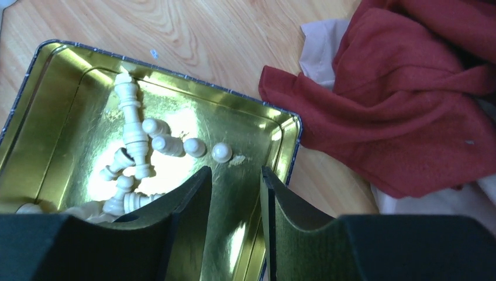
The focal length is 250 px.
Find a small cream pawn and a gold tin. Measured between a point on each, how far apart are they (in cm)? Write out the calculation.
Small cream pawn: pixel (221, 150), depth ~ 19.3 cm
Gold tin: pixel (61, 140), depth ~ 18.9 cm
Offset across the image ~ 12.2 cm
Depth offset = 19.3 - 18.9 = 0.4 cm
Distance = sqrt(offset across the image**2 + depth offset**2) = sqrt(12.2**2 + 0.4**2) = 12.2 cm
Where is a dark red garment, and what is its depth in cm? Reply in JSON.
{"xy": [398, 123], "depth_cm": 14.1}
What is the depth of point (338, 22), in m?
0.223
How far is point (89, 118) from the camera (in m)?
0.198
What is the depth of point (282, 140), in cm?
20.3
